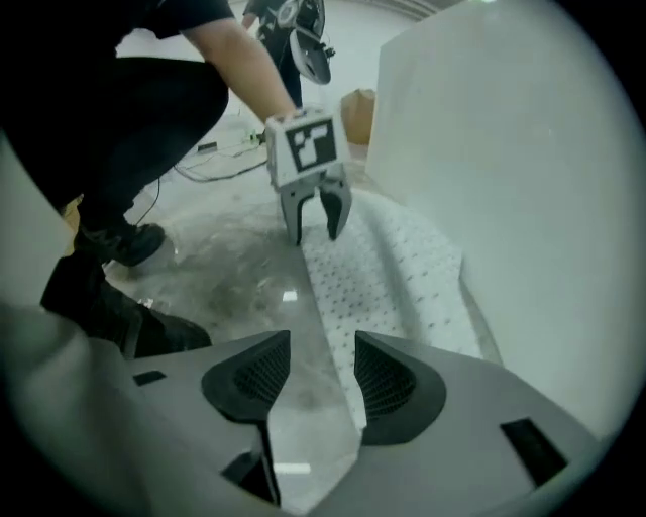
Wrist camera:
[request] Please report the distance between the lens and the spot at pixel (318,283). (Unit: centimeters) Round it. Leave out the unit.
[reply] 22
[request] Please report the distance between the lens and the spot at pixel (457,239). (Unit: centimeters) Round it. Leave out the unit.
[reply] 24
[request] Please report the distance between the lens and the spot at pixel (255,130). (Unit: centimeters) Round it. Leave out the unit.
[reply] 190
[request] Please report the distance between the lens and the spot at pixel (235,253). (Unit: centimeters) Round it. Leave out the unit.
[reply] 26
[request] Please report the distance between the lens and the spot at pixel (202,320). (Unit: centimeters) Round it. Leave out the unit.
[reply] 17
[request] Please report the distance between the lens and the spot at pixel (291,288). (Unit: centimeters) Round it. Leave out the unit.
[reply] 22
